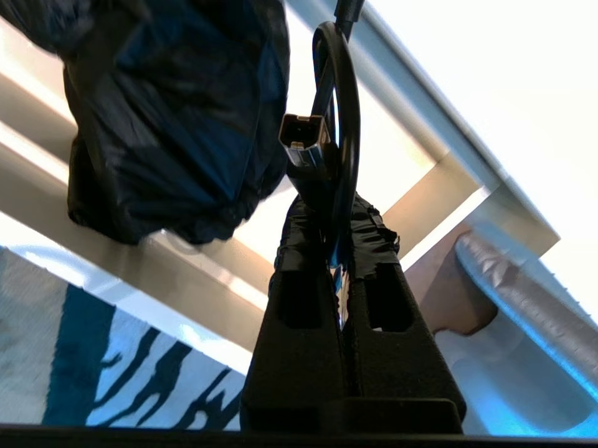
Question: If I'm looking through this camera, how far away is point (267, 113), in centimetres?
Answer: 26.4cm

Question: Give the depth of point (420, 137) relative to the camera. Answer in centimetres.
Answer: 35.1cm

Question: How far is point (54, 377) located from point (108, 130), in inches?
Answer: 25.5in

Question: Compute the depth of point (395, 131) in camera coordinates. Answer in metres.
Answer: 0.344m

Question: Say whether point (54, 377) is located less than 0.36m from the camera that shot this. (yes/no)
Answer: no

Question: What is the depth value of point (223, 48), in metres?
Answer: 0.236m

